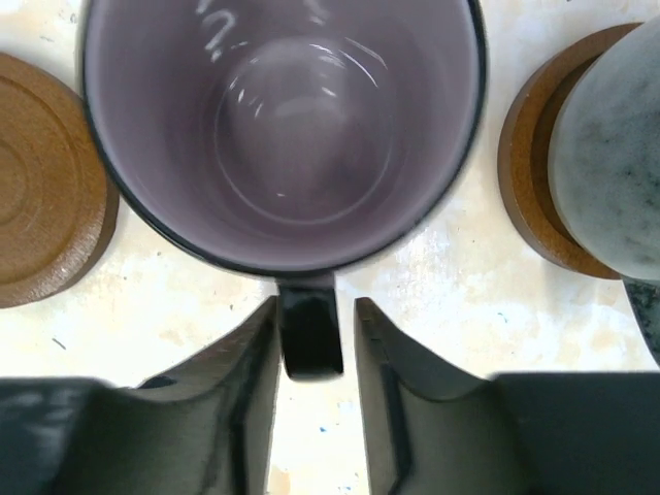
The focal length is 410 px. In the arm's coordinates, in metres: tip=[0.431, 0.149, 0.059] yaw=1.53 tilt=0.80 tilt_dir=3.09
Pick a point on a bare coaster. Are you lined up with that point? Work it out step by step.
Bare coaster: pixel (41, 195)
Spot straight below the gripper: (319, 305)
Error right in the picture ≈ -0.120 m
Error up in the picture ≈ 0.041 m
Picture right, in the arm's axes = (cos(yaw), sin(yaw)) = (cos(1.53), sin(1.53)) = (0.041, 0.999)
Picture up, in the arm's axes = (-sin(yaw), cos(yaw)) = (-0.999, 0.041)
Move = error right × picture right + error up × picture up = -0.120 × (0.041, 0.999) + 0.041 × (-0.999, 0.041) = (-0.046, -0.118) m
Goal = tip + move = (0.431, 0.149) + (-0.046, -0.118) = (0.385, 0.031) m
Distance to move = √((-0.046)² + (-0.118)²) = 0.127 m
Lined up (within 0.02 m)? 0.127 ≥ 0.02, so no
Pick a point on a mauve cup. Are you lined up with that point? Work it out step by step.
Mauve cup: pixel (282, 124)
Spot straight below the gripper: (319, 305)
Error right in the picture ≈ -0.016 m
Error up in the picture ≈ 0.071 m
Picture right, in the arm's axes = (cos(yaw), sin(yaw)) = (cos(1.53), sin(1.53)) = (0.041, 0.999)
Picture up, in the arm's axes = (-sin(yaw), cos(yaw)) = (-0.999, 0.041)
Move = error right × picture right + error up × picture up = -0.016 × (0.041, 0.999) + 0.071 × (-0.999, 0.041) = (-0.072, -0.013) m
Goal = tip + move = (0.431, 0.149) + (-0.072, -0.013) = (0.359, 0.136) m
Distance to move = √((-0.072)² + (-0.013)²) = 0.073 m
Lined up (within 0.02 m)? 0.073 ≥ 0.02, so no
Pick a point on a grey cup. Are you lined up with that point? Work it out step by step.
Grey cup: pixel (607, 155)
Spot straight below the gripper: (319, 305)
Error right in the picture ≈ 0.086 m
Error up in the picture ≈ 0.051 m
Picture right, in the arm's axes = (cos(yaw), sin(yaw)) = (cos(1.53), sin(1.53)) = (0.041, 0.999)
Picture up, in the arm's axes = (-sin(yaw), cos(yaw)) = (-0.999, 0.041)
Move = error right × picture right + error up × picture up = 0.086 × (0.041, 0.999) + 0.051 × (-0.999, 0.041) = (-0.047, 0.088) m
Goal = tip + move = (0.431, 0.149) + (-0.047, 0.088) = (0.384, 0.237) m
Distance to move = √((-0.047)² + 0.088²) = 0.100 m
Lined up (within 0.02 m)? 0.100 ≥ 0.02, so no
